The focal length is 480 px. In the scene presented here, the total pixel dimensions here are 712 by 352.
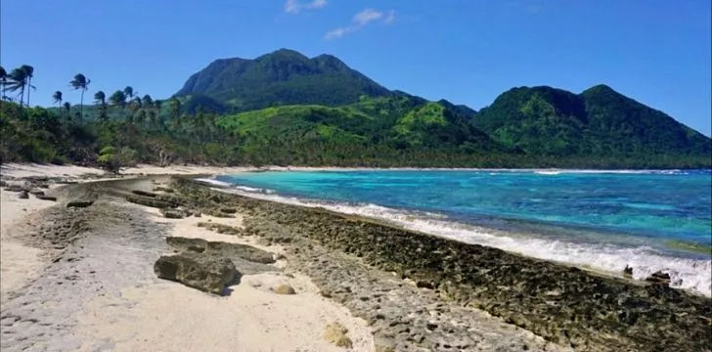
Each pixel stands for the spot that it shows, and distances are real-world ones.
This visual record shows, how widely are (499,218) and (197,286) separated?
22003 mm

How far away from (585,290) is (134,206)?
67.6 feet

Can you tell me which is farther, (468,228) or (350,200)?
(350,200)

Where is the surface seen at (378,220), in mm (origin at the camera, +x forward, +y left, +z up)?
(25750, -1171, -2368)

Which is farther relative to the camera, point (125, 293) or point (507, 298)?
point (507, 298)

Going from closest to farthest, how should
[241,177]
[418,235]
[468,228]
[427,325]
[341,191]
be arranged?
[427,325]
[418,235]
[468,228]
[341,191]
[241,177]

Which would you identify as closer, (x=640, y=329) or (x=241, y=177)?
(x=640, y=329)

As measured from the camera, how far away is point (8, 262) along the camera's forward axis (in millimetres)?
10602

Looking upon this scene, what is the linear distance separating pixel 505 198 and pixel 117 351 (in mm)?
43009

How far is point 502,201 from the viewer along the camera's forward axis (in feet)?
137

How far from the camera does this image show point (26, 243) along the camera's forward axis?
1262cm

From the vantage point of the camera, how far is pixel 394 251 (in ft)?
53.1

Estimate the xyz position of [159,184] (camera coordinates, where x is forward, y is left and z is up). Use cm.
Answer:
(4341, 1759, -75)

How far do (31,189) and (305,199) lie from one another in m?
17.9

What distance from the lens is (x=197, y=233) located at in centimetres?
1822

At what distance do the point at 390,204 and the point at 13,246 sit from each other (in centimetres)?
2664

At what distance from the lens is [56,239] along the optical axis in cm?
1350

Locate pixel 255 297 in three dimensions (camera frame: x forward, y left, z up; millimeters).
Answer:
(10344, 2143, -2603)

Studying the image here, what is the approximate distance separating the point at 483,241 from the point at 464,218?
8349mm

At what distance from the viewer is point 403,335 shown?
8672 millimetres

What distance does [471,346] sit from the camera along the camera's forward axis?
841 cm

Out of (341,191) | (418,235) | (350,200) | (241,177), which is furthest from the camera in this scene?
(241,177)

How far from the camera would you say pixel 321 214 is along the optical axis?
25.9 meters
